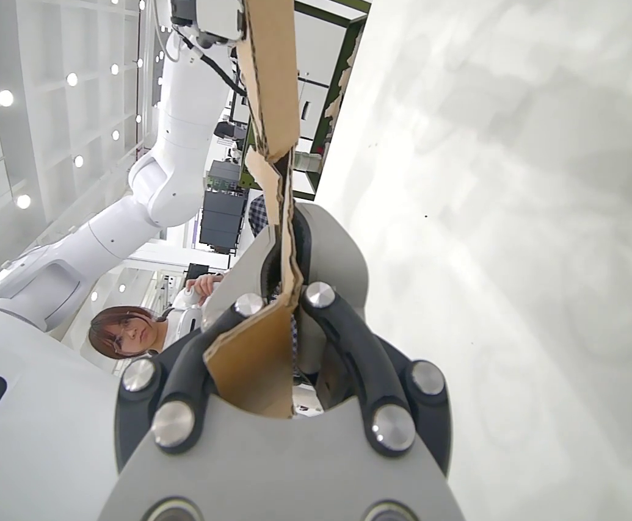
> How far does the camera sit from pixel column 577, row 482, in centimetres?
Approx. 17.7 cm
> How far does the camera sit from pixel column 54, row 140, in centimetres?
Approx. 364.4 cm
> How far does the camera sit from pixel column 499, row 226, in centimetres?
Approx. 24.2 cm
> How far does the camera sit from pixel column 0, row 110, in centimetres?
Approx. 281.1 cm
